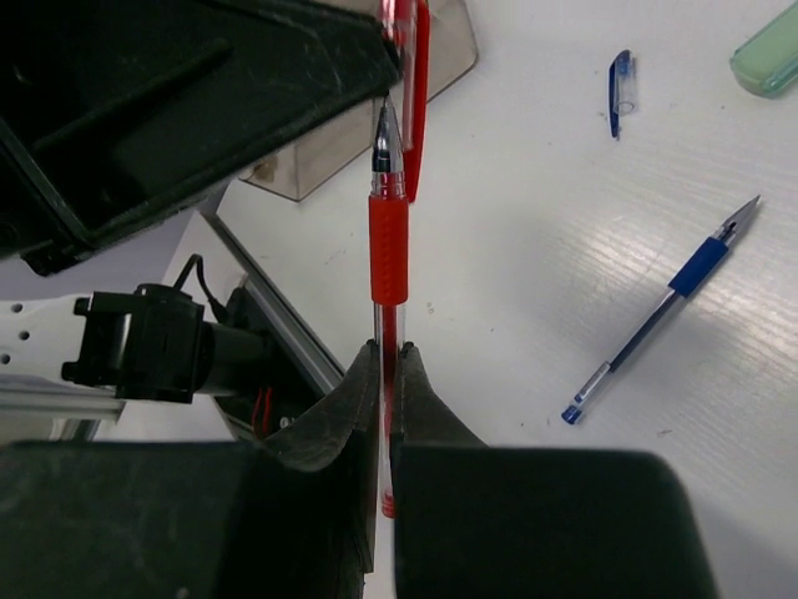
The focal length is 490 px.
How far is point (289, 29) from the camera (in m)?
0.104
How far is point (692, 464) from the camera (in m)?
0.214
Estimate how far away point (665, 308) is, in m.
0.234
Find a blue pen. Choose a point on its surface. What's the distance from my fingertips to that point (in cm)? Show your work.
Where the fingertips would meet: pixel (390, 358), depth ~ 14.9 cm
Blue pen: pixel (707, 256), depth ~ 22.2 cm
Ahead = object depth - fingertip depth = 22.2 - 14.9 = 7.3 cm
Right of the fingertips ~ 14.2 cm
Down from the fingertips ~ -3.7 cm
Total distance = sqrt(ahead**2 + right**2 + down**2) = sqrt(7.3**2 + 14.2**2 + (-3.7)**2) = 16.4 cm
